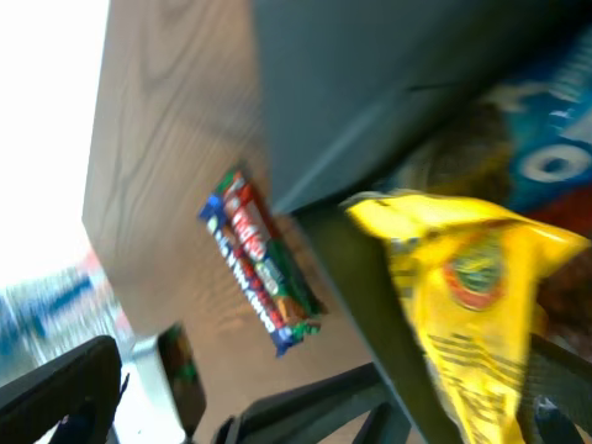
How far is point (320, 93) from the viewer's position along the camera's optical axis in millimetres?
146

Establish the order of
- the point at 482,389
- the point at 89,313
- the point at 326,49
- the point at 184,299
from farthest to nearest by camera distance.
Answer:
1. the point at 89,313
2. the point at 184,299
3. the point at 326,49
4. the point at 482,389

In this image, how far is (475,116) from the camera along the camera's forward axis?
0.457ft

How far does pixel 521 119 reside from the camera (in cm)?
12.6

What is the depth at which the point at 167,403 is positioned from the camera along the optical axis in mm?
153

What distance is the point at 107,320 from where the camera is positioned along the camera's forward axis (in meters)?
0.998

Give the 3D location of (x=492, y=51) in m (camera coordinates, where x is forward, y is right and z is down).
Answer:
(0.115, 0.058, -0.050)

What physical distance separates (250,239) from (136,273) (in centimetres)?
40.6

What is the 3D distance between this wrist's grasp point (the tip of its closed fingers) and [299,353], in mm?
270

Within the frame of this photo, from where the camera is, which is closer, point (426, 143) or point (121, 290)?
point (426, 143)

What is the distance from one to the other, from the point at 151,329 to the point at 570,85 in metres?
0.698

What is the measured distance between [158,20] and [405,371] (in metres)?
0.351

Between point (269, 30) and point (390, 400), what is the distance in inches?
7.14

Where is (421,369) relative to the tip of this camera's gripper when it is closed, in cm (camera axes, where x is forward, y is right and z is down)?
(6.0, 4.6, 2.3)

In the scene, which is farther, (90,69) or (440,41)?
(90,69)

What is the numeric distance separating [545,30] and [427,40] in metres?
0.048

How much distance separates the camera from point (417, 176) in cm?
15.8

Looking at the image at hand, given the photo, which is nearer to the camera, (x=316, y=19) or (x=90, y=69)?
(x=316, y=19)

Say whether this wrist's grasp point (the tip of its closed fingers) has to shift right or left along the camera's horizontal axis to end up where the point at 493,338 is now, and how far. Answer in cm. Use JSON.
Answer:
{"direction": "right", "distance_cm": 4.4}

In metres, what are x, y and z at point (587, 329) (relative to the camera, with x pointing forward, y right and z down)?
(0.139, 0.105, 0.039)

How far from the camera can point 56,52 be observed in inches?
19.07

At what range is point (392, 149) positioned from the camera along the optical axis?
0.497 ft

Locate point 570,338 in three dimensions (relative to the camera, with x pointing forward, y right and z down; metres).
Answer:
(0.144, 0.101, 0.043)

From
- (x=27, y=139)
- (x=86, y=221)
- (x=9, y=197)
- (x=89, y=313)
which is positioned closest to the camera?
(x=27, y=139)

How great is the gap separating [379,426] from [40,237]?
95.3cm

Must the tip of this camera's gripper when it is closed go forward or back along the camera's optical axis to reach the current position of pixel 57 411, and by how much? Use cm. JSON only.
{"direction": "back", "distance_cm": 2.0}

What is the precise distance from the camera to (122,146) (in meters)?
0.517
